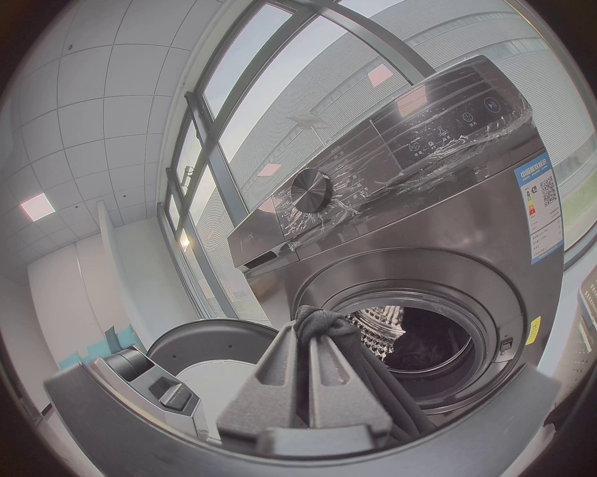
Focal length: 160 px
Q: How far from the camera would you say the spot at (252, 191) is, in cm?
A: 131.4
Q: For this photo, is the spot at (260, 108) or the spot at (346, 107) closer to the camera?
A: spot at (346, 107)
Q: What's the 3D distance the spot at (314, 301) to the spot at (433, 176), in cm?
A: 26.3
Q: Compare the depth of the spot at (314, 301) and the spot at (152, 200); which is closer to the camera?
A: spot at (314, 301)
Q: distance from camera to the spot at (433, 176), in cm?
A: 12.6
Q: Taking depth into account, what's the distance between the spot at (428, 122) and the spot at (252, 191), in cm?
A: 133.9
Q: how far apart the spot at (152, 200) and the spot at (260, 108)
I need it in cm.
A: 320.9
